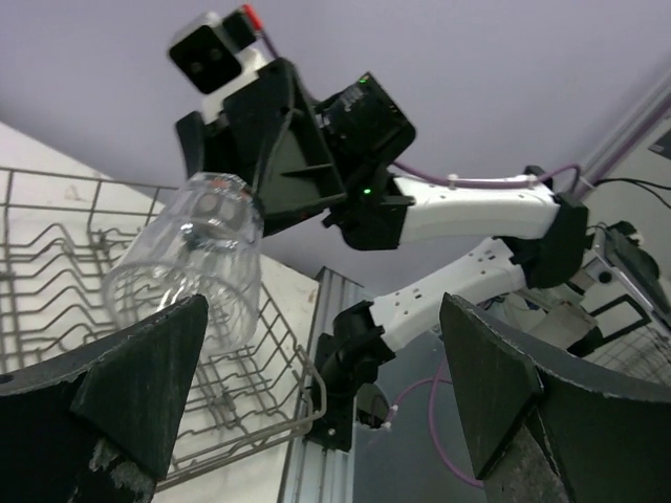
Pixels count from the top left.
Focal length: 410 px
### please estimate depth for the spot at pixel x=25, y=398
In camera coordinates, the spot at pixel x=25, y=398 has a depth of 2.4in.

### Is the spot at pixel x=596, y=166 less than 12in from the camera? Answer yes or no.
no

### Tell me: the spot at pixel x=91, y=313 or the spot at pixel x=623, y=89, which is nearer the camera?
Checking the spot at pixel x=91, y=313 against the spot at pixel x=623, y=89, the one with less depth is the spot at pixel x=91, y=313.

